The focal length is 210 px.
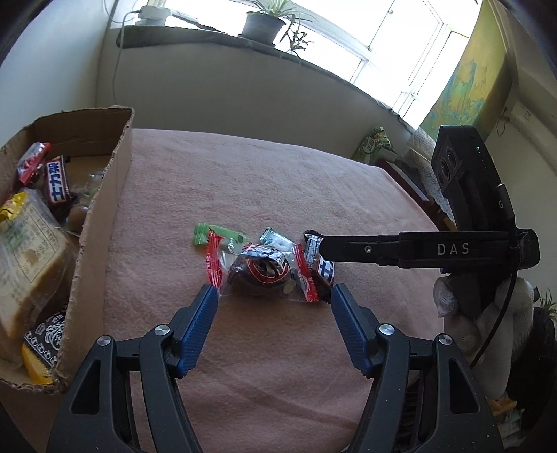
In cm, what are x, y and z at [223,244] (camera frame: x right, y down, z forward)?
(-3.8, 0.9, 15.7)

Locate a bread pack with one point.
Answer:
[27, 251]

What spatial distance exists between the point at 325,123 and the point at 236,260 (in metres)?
0.867

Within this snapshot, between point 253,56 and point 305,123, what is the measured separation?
0.354 metres

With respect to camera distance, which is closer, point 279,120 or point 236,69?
point 236,69

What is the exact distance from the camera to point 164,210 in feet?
0.586

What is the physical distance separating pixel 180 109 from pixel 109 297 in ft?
2.188

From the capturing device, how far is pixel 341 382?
127 millimetres

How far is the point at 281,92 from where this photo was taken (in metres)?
0.650

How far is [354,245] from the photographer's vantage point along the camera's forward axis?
0.137 metres

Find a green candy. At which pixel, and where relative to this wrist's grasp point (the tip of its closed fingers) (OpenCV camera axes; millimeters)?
[202,233], offset (-62, -34, 46)

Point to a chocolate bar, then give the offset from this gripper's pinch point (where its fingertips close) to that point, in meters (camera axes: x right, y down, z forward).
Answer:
(319, 266), offset (0.037, -0.006, 0.043)

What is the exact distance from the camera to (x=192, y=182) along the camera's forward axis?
217mm

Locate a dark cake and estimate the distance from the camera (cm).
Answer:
[259, 270], 14.1 cm

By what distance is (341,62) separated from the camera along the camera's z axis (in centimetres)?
122.5

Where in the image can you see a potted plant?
[261, 21]

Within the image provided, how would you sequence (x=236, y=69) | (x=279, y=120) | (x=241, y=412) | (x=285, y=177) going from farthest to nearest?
(x=279, y=120)
(x=236, y=69)
(x=285, y=177)
(x=241, y=412)

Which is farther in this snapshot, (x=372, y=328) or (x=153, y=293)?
(x=153, y=293)

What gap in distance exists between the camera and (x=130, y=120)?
0.147 meters

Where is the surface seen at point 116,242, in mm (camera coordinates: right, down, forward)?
(-127, 8, 137)

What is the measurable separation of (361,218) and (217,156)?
8.82 inches

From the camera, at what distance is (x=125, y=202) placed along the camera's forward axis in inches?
6.50

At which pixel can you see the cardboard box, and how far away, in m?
(104,216), 0.109 m
